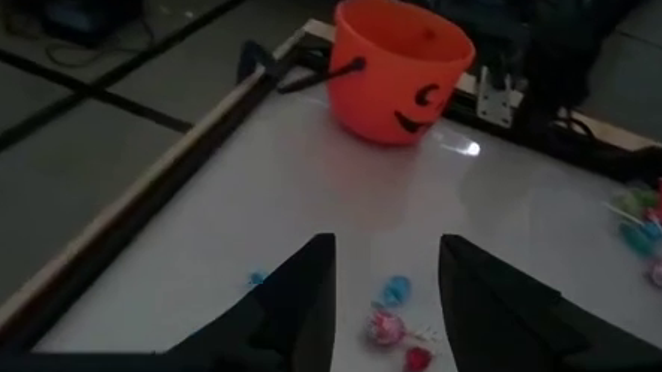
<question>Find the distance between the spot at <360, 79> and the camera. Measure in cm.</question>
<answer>55.4 centimeters or so.</answer>
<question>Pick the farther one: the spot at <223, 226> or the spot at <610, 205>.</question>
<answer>My answer is the spot at <610, 205>.</answer>
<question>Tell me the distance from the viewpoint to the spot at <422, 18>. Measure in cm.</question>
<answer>The depth is 64.7 centimeters.</answer>
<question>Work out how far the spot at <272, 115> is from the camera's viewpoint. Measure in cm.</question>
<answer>Roughly 62.4 centimeters.</answer>
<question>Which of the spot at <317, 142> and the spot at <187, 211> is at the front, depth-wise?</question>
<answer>I'd say the spot at <187, 211>.</answer>
